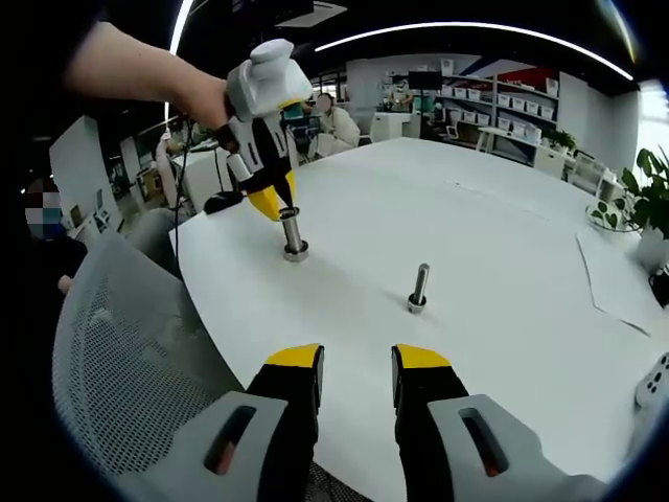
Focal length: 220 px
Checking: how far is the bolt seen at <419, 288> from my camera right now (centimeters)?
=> approximately 20.7 cm
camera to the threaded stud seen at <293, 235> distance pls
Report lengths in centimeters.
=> approximately 28.9 cm
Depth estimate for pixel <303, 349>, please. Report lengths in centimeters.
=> approximately 9.9 cm
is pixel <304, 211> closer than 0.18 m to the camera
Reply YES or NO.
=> NO
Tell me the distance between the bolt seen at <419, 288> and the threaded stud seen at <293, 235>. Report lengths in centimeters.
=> approximately 17.5 cm
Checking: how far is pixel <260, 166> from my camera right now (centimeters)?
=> approximately 21.8 cm
